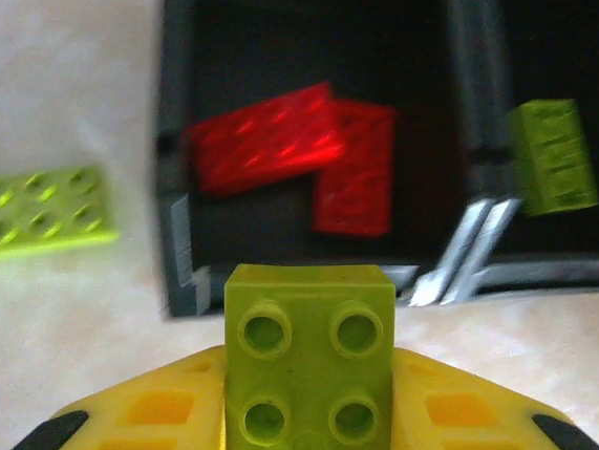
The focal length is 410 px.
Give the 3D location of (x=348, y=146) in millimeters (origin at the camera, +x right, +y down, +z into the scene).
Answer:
(24, -39, 203)

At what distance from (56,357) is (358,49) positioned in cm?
22.0

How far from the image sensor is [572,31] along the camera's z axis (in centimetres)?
24.3

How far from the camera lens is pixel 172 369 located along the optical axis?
0.079 m

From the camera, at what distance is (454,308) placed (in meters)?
0.228

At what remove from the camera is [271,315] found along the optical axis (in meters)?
0.073

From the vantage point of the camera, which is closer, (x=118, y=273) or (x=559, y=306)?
(x=118, y=273)

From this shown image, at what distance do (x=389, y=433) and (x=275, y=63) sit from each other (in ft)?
0.656

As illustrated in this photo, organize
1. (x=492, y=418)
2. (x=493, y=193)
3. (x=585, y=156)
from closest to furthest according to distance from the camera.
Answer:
(x=492, y=418), (x=493, y=193), (x=585, y=156)

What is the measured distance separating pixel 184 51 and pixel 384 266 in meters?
0.112

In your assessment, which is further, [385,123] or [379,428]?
[385,123]

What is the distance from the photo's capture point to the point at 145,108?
0.207 metres

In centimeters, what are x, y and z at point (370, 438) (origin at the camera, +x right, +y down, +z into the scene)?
(1.3, 3.9, 7.5)

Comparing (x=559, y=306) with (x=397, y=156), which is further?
(x=559, y=306)

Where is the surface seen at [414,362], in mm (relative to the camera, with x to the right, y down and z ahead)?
(23, 27, 82)

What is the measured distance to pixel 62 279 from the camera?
0.610 feet

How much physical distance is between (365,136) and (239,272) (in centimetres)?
14.0

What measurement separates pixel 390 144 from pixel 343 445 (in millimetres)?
161

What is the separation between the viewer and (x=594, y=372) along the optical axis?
24.2 cm

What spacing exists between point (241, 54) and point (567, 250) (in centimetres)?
22.3

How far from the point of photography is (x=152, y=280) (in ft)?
0.638

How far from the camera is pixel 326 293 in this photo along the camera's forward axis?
75mm

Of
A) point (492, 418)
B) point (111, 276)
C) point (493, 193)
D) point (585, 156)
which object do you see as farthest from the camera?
point (585, 156)
